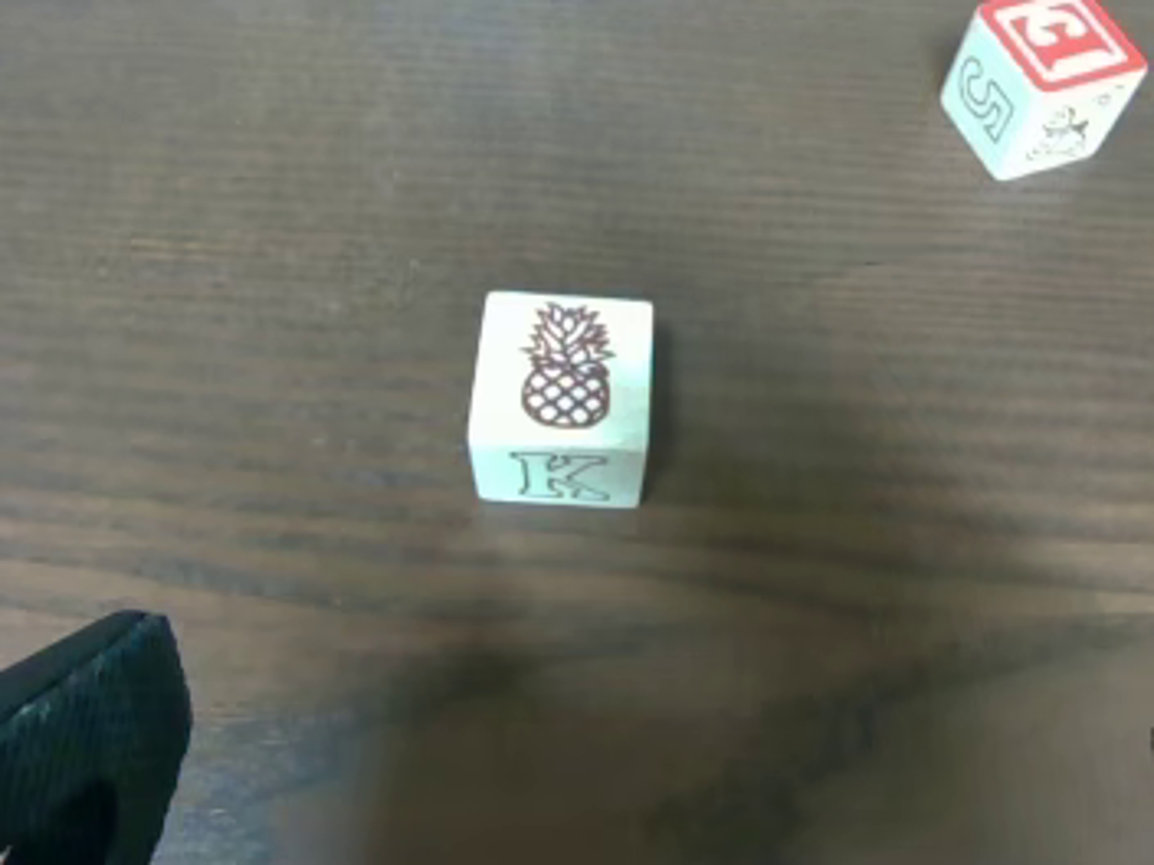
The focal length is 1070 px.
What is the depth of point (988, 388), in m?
0.225
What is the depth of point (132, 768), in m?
0.088
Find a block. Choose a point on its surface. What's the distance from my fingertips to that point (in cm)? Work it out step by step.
Where the fingertips would meet: pixel (653, 673), depth ≈ 9.5 cm
Block: pixel (558, 421), depth ≈ 18.0 cm
Ahead = object depth - fingertip depth = 18.0 - 9.5 = 8.5 cm
Right of the fingertips ≈ -1.7 cm
Down from the fingertips ≈ -1.3 cm
Distance = √(ahead² + right² + down²) = √(8.5² + (-1.7)² + (-1.3)²) = 8.8 cm
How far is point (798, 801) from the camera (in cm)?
17.9
